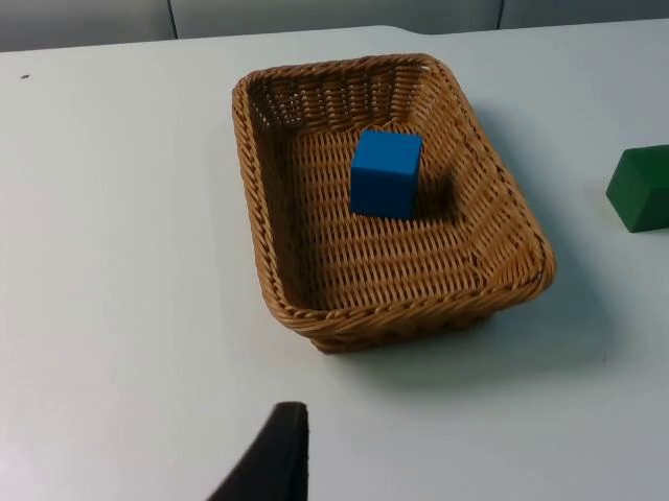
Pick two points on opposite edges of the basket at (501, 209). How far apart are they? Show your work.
Real span ≈ 19.8 cm
Edges: (250, 221), (508, 172)
Apparent span = sqrt((508 - 250)^2 + (221 - 172)^2) = 263 px
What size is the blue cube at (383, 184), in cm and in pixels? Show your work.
Real span ≈ 6.9 cm
Edges: (380, 217), (388, 133)
Apparent span = sqrt((388 - 380)^2 + (217 - 133)^2) = 84 px
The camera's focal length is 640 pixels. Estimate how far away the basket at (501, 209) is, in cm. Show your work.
Distance from the camera = focal length * real span / apparent span = 640 * 19.8 / 263 = 48.2 cm
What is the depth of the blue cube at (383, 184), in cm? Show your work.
Distance from the camera = focal length * real span / apparent span = 640 * 6.9 / 84 = 52.6 cm
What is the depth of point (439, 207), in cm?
55.0
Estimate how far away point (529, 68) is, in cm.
70.4
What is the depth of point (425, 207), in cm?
55.0
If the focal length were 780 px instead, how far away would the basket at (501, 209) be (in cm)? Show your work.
Distance from the camera = focal length * real span / apparent span = 780 * 19.8 / 263 = 58.7 cm
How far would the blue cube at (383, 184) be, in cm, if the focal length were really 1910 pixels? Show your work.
Distance from the camera = focal length * real span / apparent span = 1910 * 6.9 / 84 = 156.9 cm
